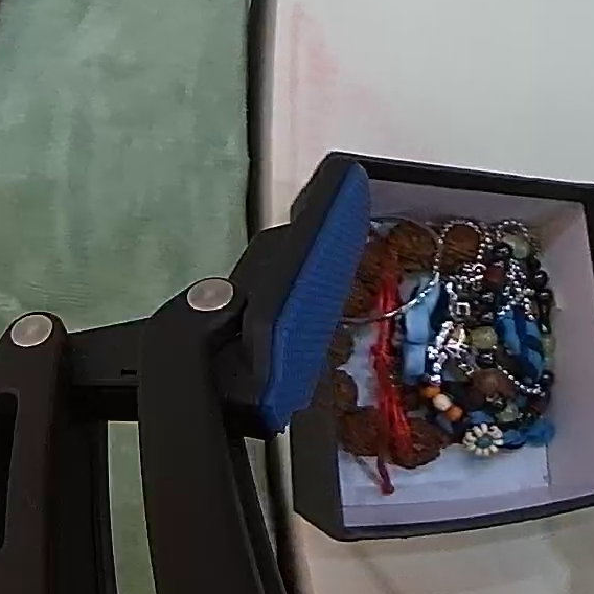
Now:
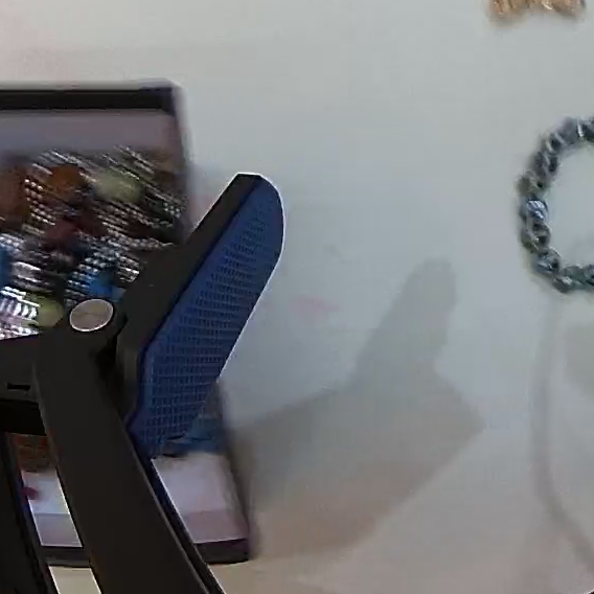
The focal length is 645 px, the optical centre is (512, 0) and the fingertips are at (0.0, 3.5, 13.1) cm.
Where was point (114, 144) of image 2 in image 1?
[512, 219]
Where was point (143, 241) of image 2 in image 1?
[532, 291]
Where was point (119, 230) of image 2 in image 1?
[517, 282]
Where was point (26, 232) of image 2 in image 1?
[459, 280]
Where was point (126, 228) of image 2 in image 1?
[521, 281]
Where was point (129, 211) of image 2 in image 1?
[521, 269]
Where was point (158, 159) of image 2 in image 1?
[534, 232]
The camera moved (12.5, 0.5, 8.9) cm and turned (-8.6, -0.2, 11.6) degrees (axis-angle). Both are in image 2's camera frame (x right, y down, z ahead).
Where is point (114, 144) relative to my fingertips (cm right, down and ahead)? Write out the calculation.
Same point in image 1: (512, 219)
Lens distortion: too large to triangulate
Depth by eye ≈ 15.1 cm
Right of the camera ≈ -11.0 cm
Down from the camera ≈ 4.0 cm
From the fingertips = (right, down, depth) - fingertips = (-11.0, 4.0, 15.1) - (0.0, 3.5, 13.1) = (-11.0, 0.5, 2.0) cm
Between the fingers? no
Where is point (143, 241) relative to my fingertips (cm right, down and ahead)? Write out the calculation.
Same point in image 1: (532, 291)
Lens distortion: too large to triangulate
Depth by eye ≈ 14.4 cm
Right of the camera ≈ -9.9 cm
Down from the camera ≈ 6.4 cm
From the fingertips = (right, down, depth) - fingertips = (-9.9, 6.4, 14.4) - (0.0, 3.5, 13.1) = (-9.9, 2.9, 1.3) cm
Between the fingers? no
